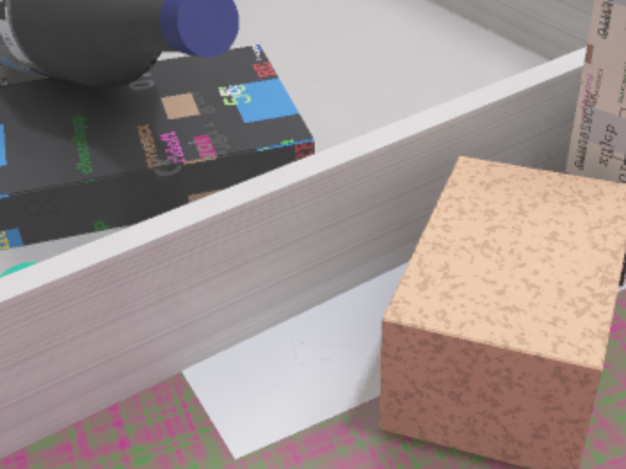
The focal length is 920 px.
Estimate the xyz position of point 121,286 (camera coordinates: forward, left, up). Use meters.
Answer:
(0.364, 0.076, -0.021)

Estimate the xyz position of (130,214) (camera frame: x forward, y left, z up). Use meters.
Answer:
(0.488, 0.097, 0.011)

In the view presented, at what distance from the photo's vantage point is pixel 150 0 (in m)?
0.413

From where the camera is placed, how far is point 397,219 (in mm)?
442

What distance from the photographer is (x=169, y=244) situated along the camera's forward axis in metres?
0.367

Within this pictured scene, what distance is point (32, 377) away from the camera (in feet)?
1.182

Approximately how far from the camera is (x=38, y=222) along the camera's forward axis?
0.475 m

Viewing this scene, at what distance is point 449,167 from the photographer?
17.52 inches

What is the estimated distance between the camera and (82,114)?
0.523 meters

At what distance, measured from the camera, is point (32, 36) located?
1.565 feet

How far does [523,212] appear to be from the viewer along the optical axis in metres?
0.389

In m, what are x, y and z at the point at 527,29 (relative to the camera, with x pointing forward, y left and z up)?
(0.639, -0.148, 0.142)
